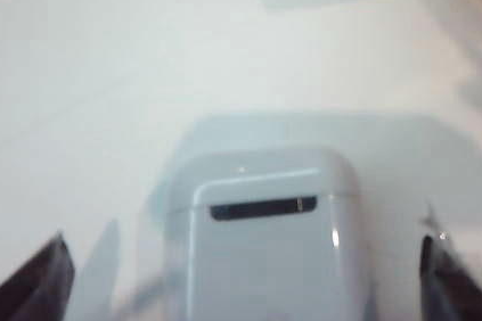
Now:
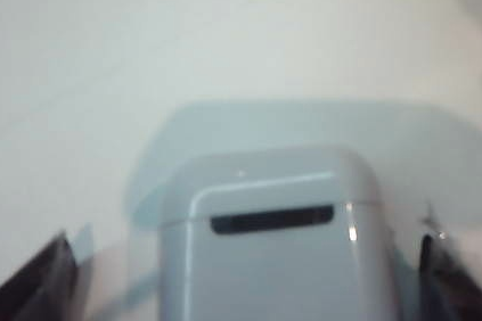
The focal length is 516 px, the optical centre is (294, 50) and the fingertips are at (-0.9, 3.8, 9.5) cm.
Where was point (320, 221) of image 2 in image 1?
[305, 209]
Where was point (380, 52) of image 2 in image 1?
[364, 66]
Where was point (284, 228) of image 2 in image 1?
[273, 215]
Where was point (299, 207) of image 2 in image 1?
[286, 198]
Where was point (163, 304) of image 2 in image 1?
[170, 283]
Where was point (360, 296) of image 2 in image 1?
[339, 274]
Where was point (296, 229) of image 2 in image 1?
[284, 216]
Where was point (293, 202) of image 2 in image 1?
[282, 193]
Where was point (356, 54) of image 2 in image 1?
[343, 67]
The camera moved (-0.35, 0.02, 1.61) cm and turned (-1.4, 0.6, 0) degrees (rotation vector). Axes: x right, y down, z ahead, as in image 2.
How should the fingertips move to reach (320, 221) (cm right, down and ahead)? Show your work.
Match in image 1: (305, 209)
Lens distortion: small
Corrected for the turn = (305, 209) rotated by (1.4, -0.6, 0) degrees = (300, 195)
Shift in y = 195 - 221 = -26 px
Pixels from centre = 195 - 50 = 145 px
Depth = (focal length * move down - pixels from centre * move ahead) / shift = (516 * 0.02 - 145 * 1.61) / (-26) = (10.32 - 233.45) / (-26) = -223.13 / (-26) = 8.6 cm
Right of the camera = (x - centre x) * depth / focal length = (320 - 294) * 8.6 / 516 = 0.4 cm
Down from the camera = (y - centre y) * depth / focal length = (221 - 50) * 8.6 / 516 = 2.8 cm
From the fingertips = (right, down, depth) - fingertips = (0.4, 2.8, 8.6) - (-0.9, 3.8, 9.5) = (1.3, -1.0, -0.9) cm
Between the fingers? maybe
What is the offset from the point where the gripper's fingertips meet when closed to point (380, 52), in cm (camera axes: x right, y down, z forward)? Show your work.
Match in image 1: (364, 66)
Lens distortion: small
Corrected for the turn = (364, 66) rotated by (1.4, -0.6, 0) degrees = (358, 53)
Shift in x = 358 - 380 = -22 px
Pixels from centre = 358 - 294 = 64 px
Depth = (focal length * move right - pixels from centre * move ahead) / shift = (516 * (-0.35) - 64 * 1.61) / (-22) = (-180.6 - 103.04) / (-22) = -283.64 / (-22) = 12.9 cm
Right of the camera = (x - centre x) * depth / focal length = (380 - 294) * 12.9 / 516 = 2.2 cm
Down from the camera = (y - centre y) * depth / focal length = (52 - 50) * 12.9 / 516 = 0.1 cm
From the fingertips = (right, down, depth) - fingertips = (2.2, 0.1, 12.9) - (-0.9, 3.8, 9.5) = (3.1, -3.7, 3.4) cm
Between the fingers? no
